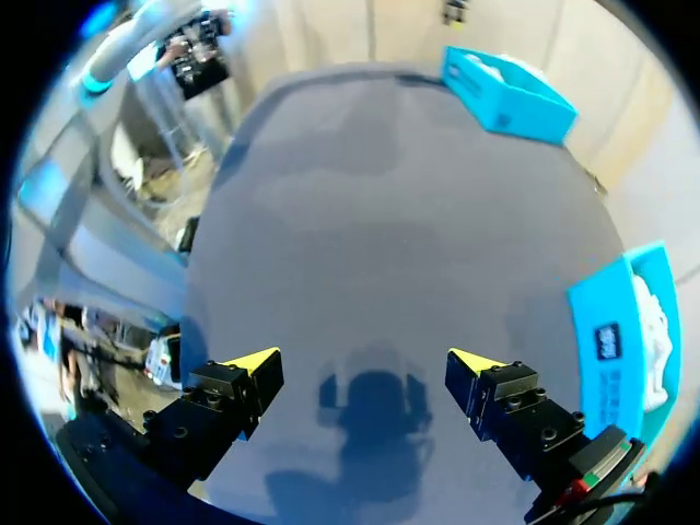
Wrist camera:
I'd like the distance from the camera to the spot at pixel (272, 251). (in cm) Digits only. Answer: 32.8
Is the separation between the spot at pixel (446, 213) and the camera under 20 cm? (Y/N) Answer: N
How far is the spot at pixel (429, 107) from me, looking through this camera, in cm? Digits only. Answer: 46.8
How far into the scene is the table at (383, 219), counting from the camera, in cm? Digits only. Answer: 33.7
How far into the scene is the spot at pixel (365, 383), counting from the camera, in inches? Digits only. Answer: 10.0
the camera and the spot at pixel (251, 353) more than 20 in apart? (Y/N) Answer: N
